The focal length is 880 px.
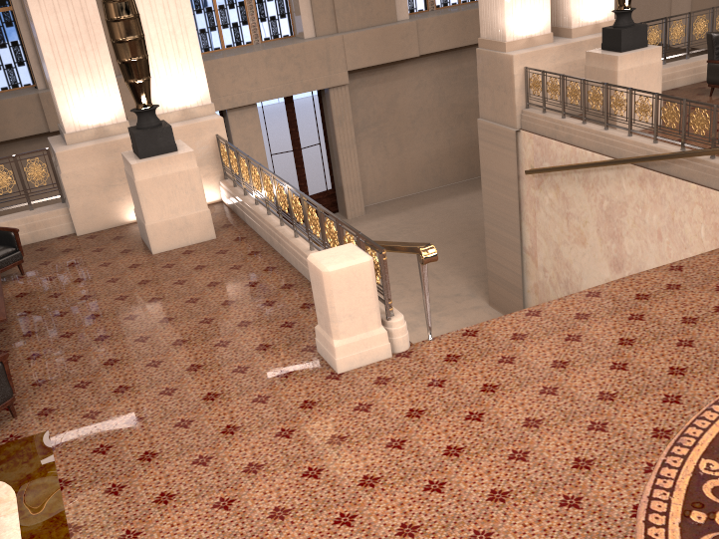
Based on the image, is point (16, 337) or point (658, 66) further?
point (658, 66)

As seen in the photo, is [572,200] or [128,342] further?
[572,200]

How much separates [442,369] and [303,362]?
110cm

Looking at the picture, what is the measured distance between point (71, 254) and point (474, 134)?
12.4m

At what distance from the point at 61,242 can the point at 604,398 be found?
692 centimetres

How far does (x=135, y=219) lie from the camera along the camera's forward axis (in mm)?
10614

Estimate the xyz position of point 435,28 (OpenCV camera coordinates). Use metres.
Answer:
(1.56, -4.85, 18.71)

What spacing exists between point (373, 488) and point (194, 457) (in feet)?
4.24

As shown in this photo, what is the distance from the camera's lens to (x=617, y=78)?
11072mm

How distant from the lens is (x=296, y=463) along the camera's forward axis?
5.39m

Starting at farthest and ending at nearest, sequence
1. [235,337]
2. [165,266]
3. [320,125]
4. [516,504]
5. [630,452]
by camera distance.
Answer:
[320,125] > [165,266] > [235,337] > [630,452] > [516,504]

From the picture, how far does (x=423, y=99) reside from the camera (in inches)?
775

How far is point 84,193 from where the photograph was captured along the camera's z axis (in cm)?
1032

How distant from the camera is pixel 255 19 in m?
18.2

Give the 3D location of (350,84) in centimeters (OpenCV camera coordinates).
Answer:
(-19, -380, 1895)

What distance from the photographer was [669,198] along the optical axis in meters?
9.67

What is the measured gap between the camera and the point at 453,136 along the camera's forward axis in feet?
66.4

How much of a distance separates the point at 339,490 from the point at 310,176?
14366 millimetres

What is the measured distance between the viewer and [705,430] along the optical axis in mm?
5147

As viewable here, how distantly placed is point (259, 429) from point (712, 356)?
3131 millimetres

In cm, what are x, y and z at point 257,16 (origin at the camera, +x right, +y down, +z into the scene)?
(-200, -492, 1818)

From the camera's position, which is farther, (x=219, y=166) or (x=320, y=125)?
(x=320, y=125)

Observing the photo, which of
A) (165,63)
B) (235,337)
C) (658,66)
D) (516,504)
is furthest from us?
(658,66)
